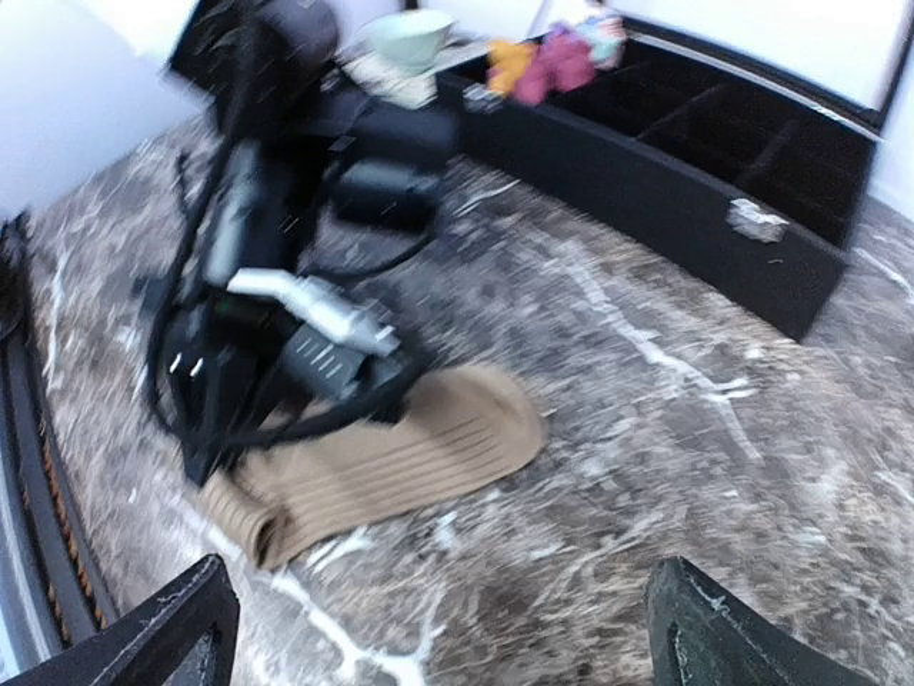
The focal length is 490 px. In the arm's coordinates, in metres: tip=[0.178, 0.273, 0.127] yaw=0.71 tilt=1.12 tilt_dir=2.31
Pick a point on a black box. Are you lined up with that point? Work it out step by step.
Black box: at (731, 165)
Where the gripper would land, going straight down: (465, 637)
Gap right in the image: about 0.208 m
Gap up in the image: about 0.271 m
Image right, in the arm's axes = (cos(yaw), sin(yaw)) = (cos(0.71), sin(0.71)) = (0.758, 0.652)
Image up, in the arm's axes = (-sin(yaw), cos(yaw)) = (-0.652, 0.758)
Move = gap right * image right + gap up * image up = 0.208 * (0.758, 0.652) + 0.271 * (-0.652, 0.758) = (-0.019, 0.341) m
New position = tip + move = (0.178, 0.273) + (-0.019, 0.341) = (0.159, 0.614) m
Distance to move = sqrt((-0.019)^2 + 0.341^2) = 0.342 m
Lined up (within 0.02 m)? 0.342 >= 0.02, so no
